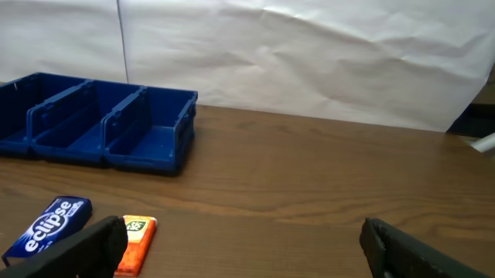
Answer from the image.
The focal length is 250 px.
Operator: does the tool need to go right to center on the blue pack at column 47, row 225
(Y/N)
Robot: N
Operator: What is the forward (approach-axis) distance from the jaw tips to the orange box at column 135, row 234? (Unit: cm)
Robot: 11 centimetres
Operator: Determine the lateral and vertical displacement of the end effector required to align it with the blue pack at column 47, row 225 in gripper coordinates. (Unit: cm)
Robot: left 20 centimetres and down 12 centimetres
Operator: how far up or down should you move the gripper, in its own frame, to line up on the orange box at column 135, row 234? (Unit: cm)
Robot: down 14 centimetres
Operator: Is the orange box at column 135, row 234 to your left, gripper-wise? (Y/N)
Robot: Y
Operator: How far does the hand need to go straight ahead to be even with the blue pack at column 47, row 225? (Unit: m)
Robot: 0.10 metres
